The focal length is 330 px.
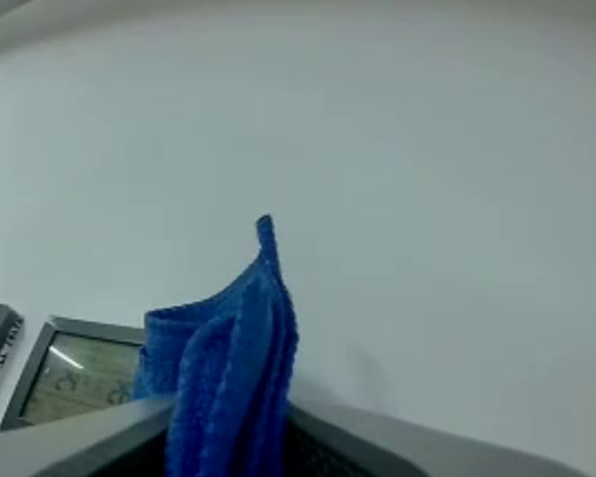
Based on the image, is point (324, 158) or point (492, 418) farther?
point (324, 158)

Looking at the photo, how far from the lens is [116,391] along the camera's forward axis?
0.127 meters

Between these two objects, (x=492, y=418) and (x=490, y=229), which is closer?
(x=492, y=418)

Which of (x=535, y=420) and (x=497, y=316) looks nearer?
(x=535, y=420)

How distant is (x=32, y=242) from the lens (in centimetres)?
20.6

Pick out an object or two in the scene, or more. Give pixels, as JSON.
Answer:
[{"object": "cloth", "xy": [231, 396]}]

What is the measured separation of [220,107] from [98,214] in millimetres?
145

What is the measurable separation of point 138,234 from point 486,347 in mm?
199

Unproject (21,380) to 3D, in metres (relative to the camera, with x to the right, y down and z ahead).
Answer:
(-0.139, 0.075, 0.130)

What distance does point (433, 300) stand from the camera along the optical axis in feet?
0.480

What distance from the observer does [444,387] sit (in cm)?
12.3

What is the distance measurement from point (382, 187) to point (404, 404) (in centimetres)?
12.0

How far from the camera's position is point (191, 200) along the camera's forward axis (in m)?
0.212

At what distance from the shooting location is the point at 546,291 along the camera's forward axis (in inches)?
5.51

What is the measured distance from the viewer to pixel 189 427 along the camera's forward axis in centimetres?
7.8

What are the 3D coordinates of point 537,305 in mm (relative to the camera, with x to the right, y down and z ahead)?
(109, 30, 137)

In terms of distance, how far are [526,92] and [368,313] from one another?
0.245 m

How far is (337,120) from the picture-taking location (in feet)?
0.815
